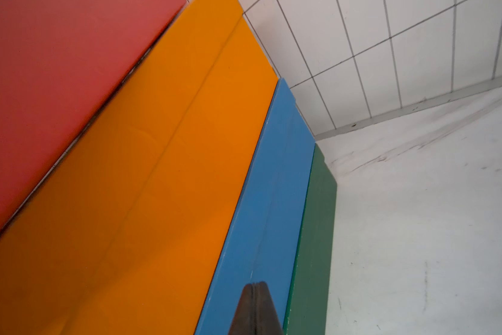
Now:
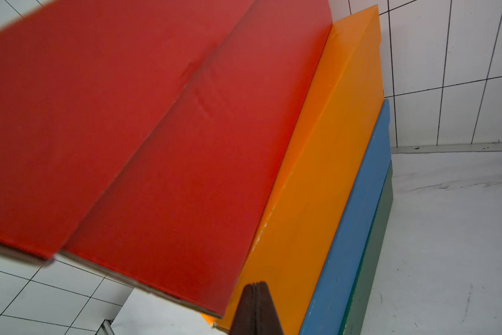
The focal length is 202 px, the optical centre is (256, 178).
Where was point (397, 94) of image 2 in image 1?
[314, 74]
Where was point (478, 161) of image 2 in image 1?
[409, 123]
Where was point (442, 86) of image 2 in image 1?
[353, 56]
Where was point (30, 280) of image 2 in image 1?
out of view
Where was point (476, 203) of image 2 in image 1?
[415, 168]
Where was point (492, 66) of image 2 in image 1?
[390, 22]
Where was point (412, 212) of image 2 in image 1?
[357, 194]
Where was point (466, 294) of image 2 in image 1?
[422, 274]
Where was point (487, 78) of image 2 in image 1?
[390, 37]
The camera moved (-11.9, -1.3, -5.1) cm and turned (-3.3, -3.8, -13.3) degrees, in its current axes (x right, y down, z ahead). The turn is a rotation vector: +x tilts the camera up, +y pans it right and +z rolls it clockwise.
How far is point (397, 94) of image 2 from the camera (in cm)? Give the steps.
Match in image 1: (314, 74)
Lens distortion: small, but non-square pixels can throw off triangulation
Depth ≈ 44.3 cm
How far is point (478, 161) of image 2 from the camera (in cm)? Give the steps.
Match in image 1: (409, 123)
Lens distortion: small
Without the rotation = (409, 123) rotated by (3.3, 3.8, 13.3) degrees = (444, 148)
Shift in x = 444 - 478 = -34 px
Pixels from centre = 444 - 256 = 188 px
Depth = (focal length · move right - pixels from centre · move ahead) / shift = (202 · (-11.9) - 188 · (-5.1)) / (-34) = (-2403.8 - (-958.8)) / (-34) = -1445 / (-34) = 42.5 cm
